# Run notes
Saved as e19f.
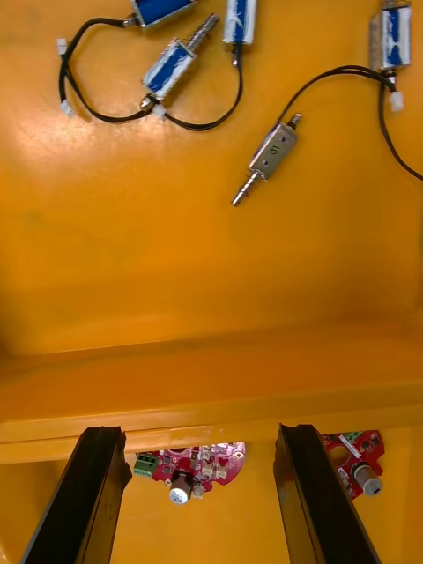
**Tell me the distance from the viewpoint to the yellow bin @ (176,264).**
232 mm

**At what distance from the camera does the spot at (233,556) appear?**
323 mm

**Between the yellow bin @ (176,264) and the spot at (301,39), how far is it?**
149 mm

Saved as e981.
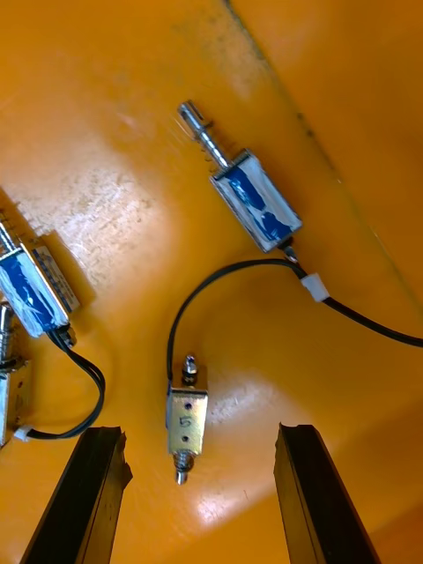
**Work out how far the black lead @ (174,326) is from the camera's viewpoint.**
133 mm

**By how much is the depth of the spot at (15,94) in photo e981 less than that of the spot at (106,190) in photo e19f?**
107 mm

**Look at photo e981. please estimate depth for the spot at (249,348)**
137 mm

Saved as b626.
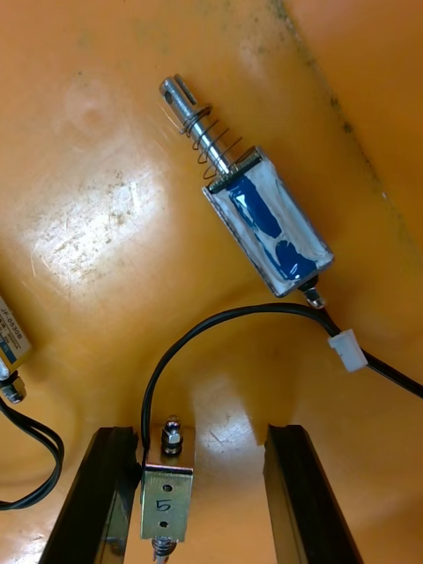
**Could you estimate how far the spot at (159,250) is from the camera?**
91 mm

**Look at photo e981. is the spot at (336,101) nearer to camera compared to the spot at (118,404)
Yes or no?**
yes

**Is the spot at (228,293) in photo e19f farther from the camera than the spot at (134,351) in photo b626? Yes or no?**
yes

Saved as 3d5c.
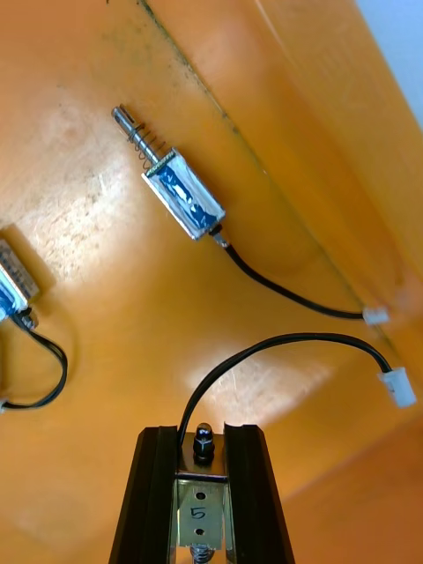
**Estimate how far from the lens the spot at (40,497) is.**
184 mm

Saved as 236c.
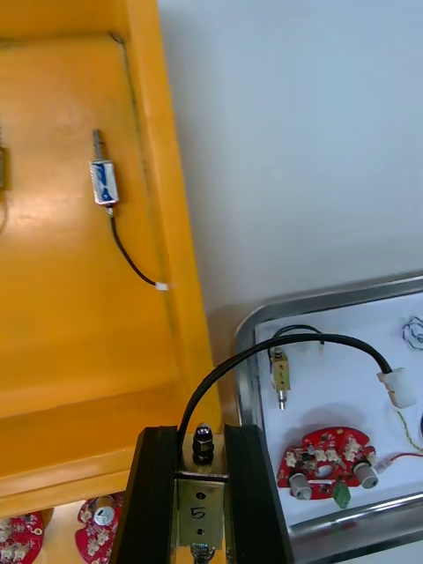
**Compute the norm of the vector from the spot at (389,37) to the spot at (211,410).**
309 mm

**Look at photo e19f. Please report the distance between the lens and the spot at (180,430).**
198 mm

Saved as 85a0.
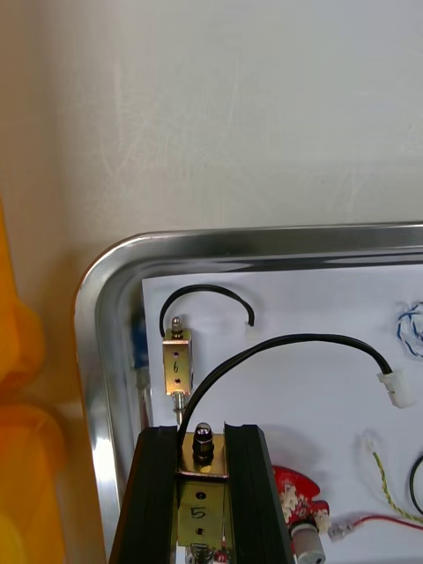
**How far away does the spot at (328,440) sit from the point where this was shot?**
201 mm

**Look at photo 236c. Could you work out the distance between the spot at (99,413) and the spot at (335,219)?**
244 mm

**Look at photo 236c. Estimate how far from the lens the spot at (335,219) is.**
286 mm

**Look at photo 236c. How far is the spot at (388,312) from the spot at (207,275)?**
166 mm

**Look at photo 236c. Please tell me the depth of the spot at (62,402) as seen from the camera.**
279 mm

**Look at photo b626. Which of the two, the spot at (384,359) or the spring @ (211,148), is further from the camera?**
the spot at (384,359)

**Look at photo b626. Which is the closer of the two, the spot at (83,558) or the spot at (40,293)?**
the spot at (83,558)

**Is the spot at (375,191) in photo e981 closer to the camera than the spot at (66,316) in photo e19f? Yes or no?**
yes

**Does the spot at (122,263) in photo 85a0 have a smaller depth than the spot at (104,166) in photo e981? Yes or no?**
no

